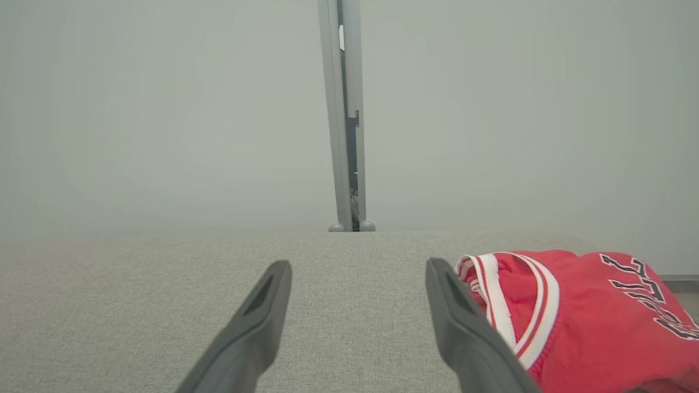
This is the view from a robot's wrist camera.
Q: Pixel (669, 308) is it farther from camera than pixel (245, 327)? Answer yes or no.
A: yes
Q: What depth does the camera see pixel (305, 291) at? In centimetres, please.
A: approximately 36.8 centimetres
Q: distance camera pixel (491, 145)
In centimetres, please.
A: approximately 73.4 centimetres
Q: Is the gap between the camera and pixel (593, 102) smaller than 120 centimetres? Answer yes or no.
A: yes
Q: distance pixel (491, 145) and pixel (189, 172)
In centimetres, please.
A: approximately 68.3 centimetres
Q: How far away from the viewer does pixel (221, 47) sit? In centimetres, please.
A: approximately 70.2 centimetres
Q: What distance separates pixel (593, 102) from pixel (669, 308)? In centimetres, please.
A: approximately 53.9 centimetres
